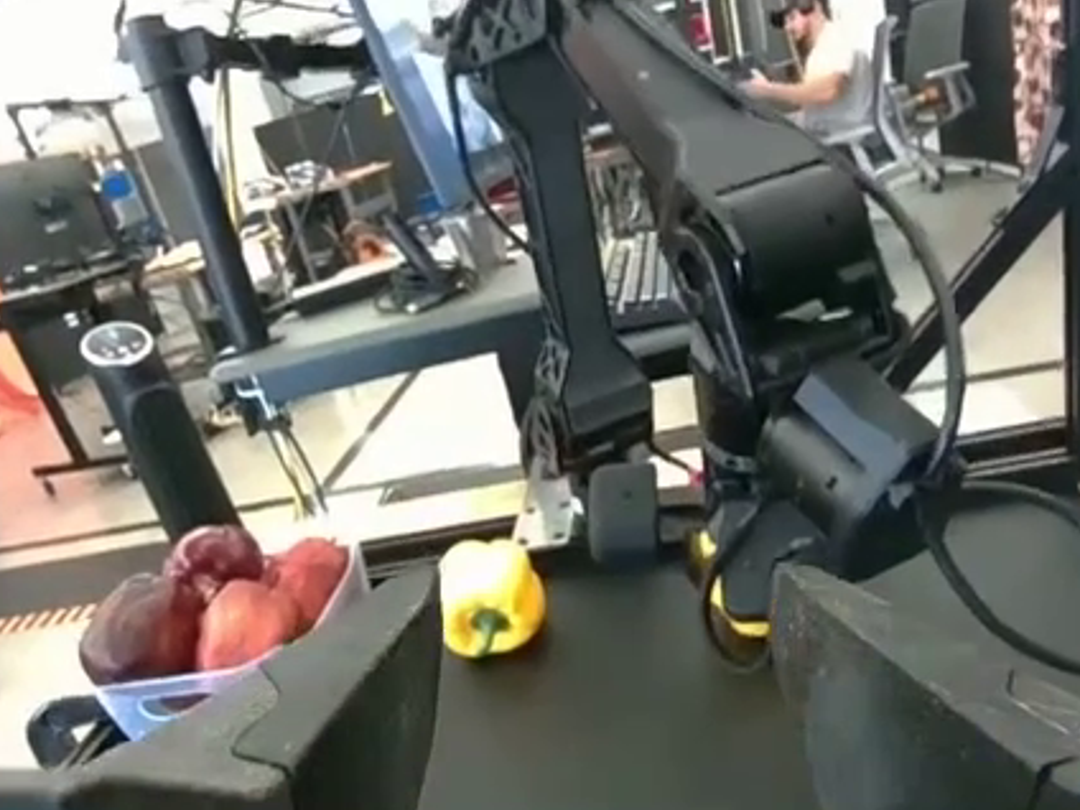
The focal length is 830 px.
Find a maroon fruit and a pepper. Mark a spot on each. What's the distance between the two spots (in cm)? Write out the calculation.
Maroon fruit: pixel (138, 640), depth ≈ 50.9 cm
Pepper: pixel (490, 576), depth ≈ 56.4 cm
Difference across the image ≈ 21.8 cm
Depth difference = 56.4 - 50.9 = 5.5 cm
Straight-line distance = √(difference across the image² + depth difference²) = √(21.8² + 5.5²) = 22.5 cm
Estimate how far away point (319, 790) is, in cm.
6.3
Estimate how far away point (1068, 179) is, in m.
0.518
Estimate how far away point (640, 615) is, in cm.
58.1
